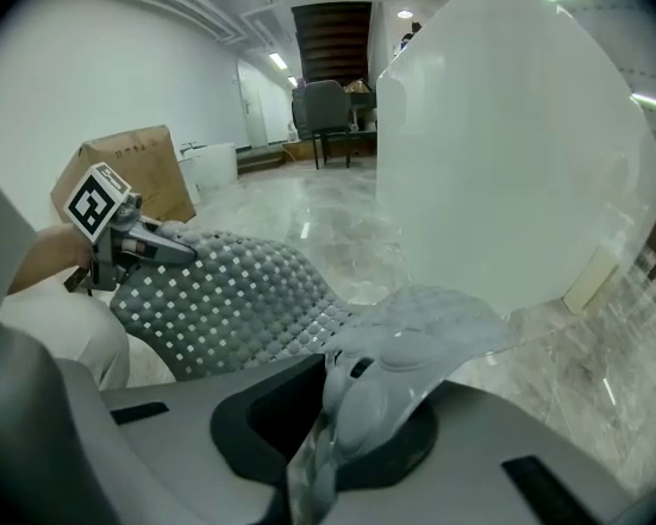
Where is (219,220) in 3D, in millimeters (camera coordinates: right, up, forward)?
(-607, 235, 914)

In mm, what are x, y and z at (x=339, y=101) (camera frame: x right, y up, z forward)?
(97, 1394, 1261)

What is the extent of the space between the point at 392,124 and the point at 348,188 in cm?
61.0

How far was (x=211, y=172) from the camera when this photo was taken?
5.762 feet

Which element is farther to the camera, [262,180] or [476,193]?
[262,180]

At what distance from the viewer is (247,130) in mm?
3113

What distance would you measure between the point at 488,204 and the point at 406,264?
307 mm

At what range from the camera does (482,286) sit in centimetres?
25.8

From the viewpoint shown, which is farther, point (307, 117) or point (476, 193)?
point (307, 117)

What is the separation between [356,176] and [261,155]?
185.5 cm

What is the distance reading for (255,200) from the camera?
44.40 inches

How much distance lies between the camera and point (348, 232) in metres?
0.652

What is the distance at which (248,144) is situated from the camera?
3.230m

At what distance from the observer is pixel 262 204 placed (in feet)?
3.419

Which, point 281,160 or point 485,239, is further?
point 281,160

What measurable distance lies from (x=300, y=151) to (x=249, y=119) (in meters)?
1.952

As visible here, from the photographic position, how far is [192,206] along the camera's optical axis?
1065mm
